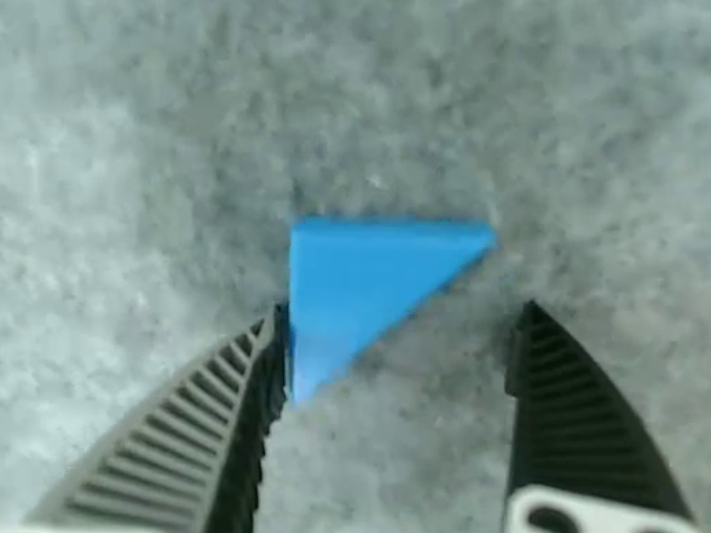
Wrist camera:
From where the picture was taken, the point at (138, 376) is about 4.8 in away.
From the lens, the blue triangle @ (356, 279) is about 4.2 in away.
As for the point at (656, 69) and the point at (660, 532), the farther away is the point at (656, 69).
Relative to the camera, the point at (159, 445) sits at a depth of 3.5 in.
